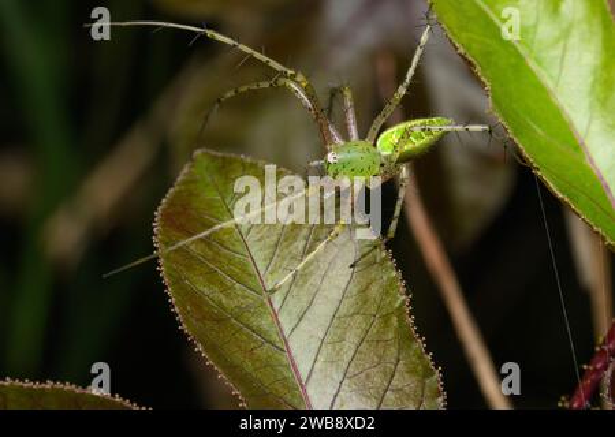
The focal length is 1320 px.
distance from the green leaf at pixel (295,320) to the surface at (489,193) is roughly 0.06 m
Taking depth into account, the surface at (498,79) and the spider at pixel (338,146) are 0.05 m apart.
The photo places the spider at pixel (338,146) at a depth of 0.17 m.
From the camera's viewpoint, the closer of the green leaf at pixel (295,320) and the surface at (489,193) is the green leaf at pixel (295,320).
As the crow flies, the surface at (585,2) to the surface at (261,357) is 0.05 m.
